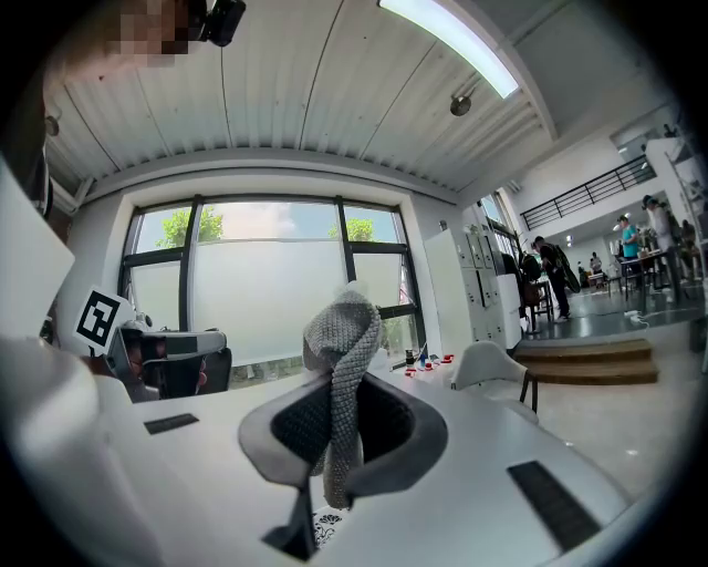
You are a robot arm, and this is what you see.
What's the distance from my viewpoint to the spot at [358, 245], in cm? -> about 188.8 centimeters
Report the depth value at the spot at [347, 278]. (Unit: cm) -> about 176.5 centimeters
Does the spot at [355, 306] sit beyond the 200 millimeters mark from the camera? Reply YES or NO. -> NO
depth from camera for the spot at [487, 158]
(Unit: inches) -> about 61.5 inches
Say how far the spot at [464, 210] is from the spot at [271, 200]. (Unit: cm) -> about 299.7 centimeters
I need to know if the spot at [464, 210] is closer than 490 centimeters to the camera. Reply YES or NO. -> YES
